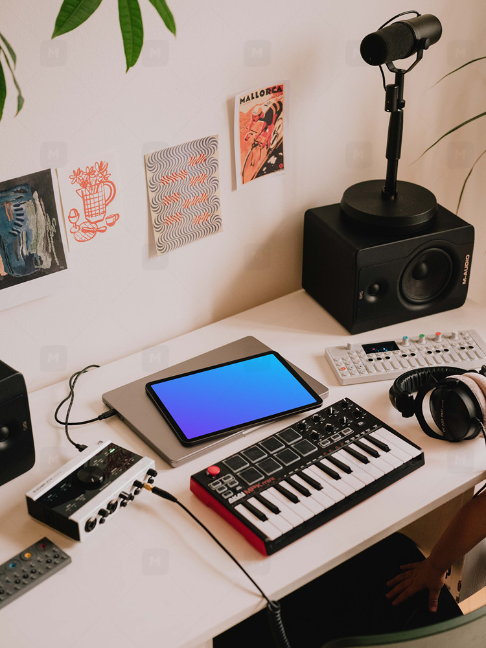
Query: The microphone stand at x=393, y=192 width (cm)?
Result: My estimate is 14.1 centimeters.
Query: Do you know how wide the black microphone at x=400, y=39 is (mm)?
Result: Looks like 56 millimeters.
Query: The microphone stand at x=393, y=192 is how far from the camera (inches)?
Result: Approximately 66.8 inches.
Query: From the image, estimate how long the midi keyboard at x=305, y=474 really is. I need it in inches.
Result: I'd say 10.9 inches.
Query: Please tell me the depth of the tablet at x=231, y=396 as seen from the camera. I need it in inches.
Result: It's roughly 60.4 inches from the lens.
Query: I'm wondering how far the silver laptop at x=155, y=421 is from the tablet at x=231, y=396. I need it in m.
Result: About 0.119 meters.
